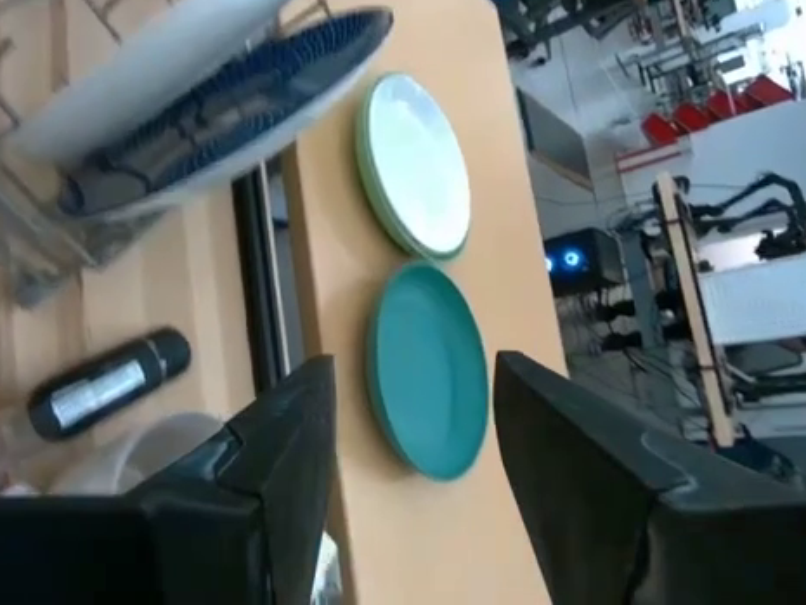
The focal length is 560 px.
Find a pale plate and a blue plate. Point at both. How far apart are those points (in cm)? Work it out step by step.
Pale plate: pixel (181, 47), depth ~ 23.9 cm
Blue plate: pixel (240, 118), depth ~ 26.3 cm
Offset across the image ~ 3.1 cm
Depth offset = 26.3 - 23.9 = 2.4 cm
Distance = sqrt(offset across the image**2 + depth offset**2) = sqrt(3.1**2 + 2.4**2) = 3.9 cm
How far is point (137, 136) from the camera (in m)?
0.281
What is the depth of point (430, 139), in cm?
76.3
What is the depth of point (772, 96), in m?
3.901
